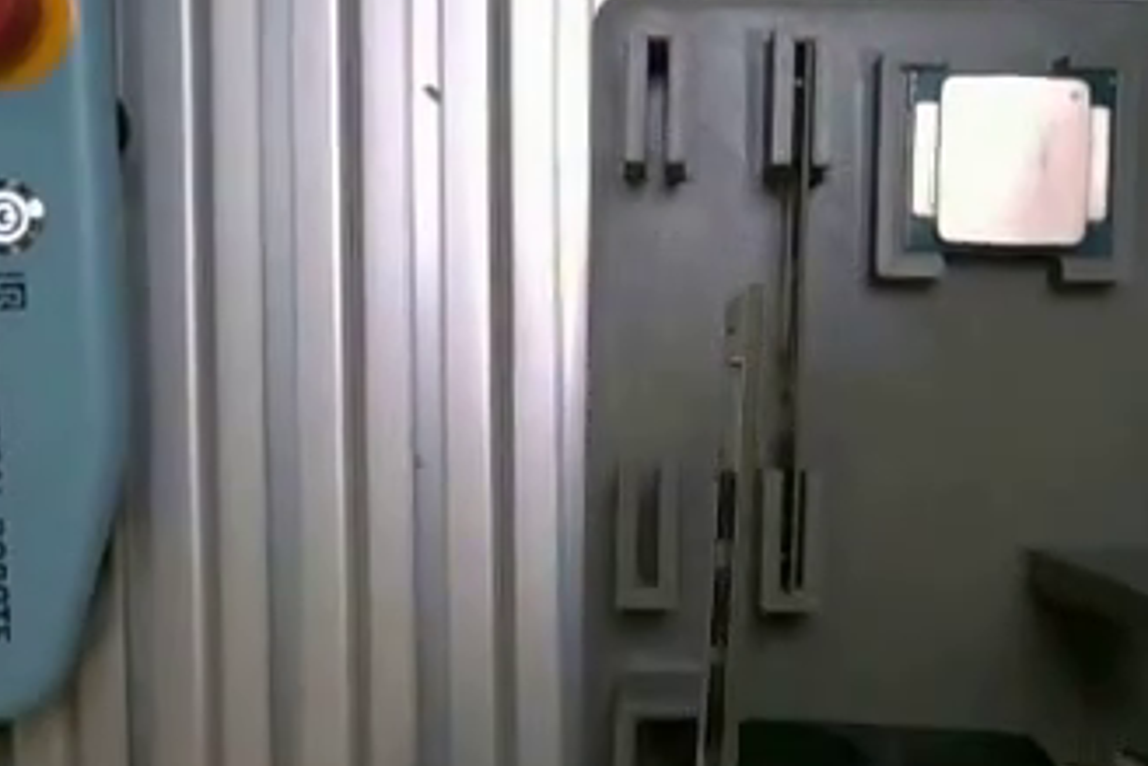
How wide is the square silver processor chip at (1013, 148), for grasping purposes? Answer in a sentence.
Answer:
I'd say 5.0 centimetres.
